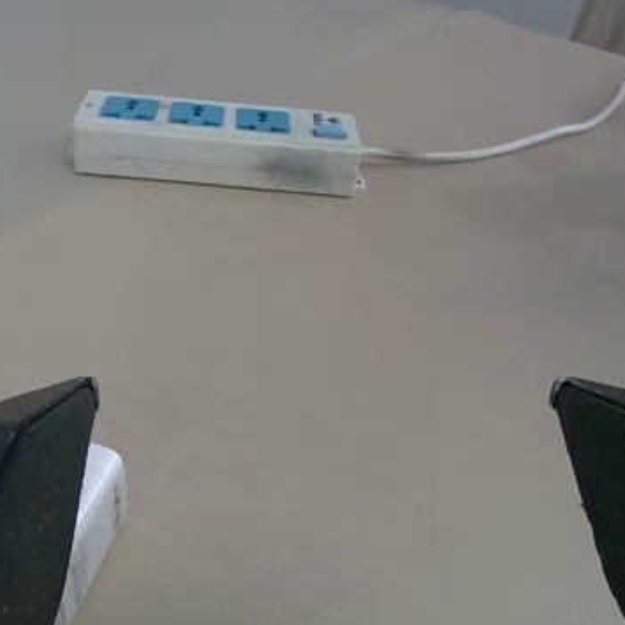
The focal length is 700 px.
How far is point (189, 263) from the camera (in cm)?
36.0
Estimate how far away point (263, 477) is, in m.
0.260
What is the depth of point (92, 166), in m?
0.412
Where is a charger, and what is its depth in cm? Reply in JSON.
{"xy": [95, 507], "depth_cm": 20.4}
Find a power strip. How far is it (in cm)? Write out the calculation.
Location: (217, 139)
Edge pixels: (72, 130), (361, 156)
Size in pixels = √((361 − 72)² + (156 − 130)²) = 290 px
Physical size ≈ 16.8 cm
Depth = focal length × physical size ÷ size in pixels = 700 × 16.8 ÷ 290 = 40.6 cm
